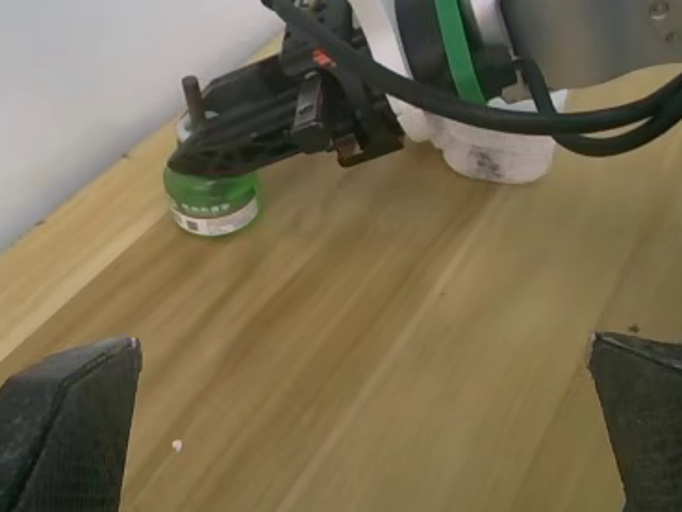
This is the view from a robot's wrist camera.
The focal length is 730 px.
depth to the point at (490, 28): 27.3 centimeters
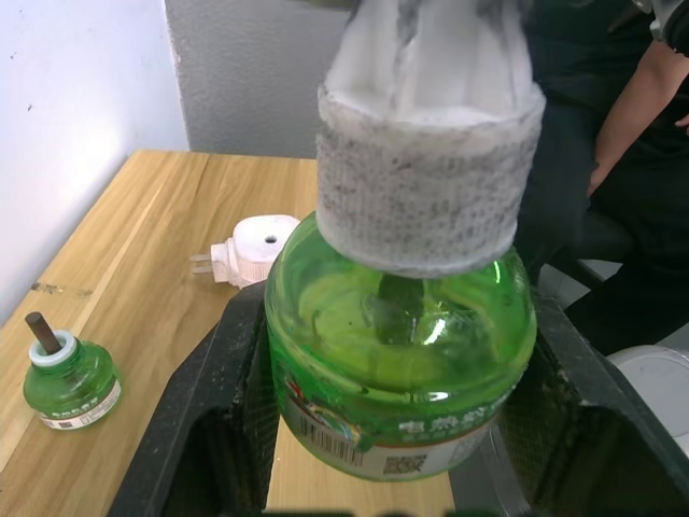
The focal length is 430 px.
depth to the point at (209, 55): 63.4 centimeters
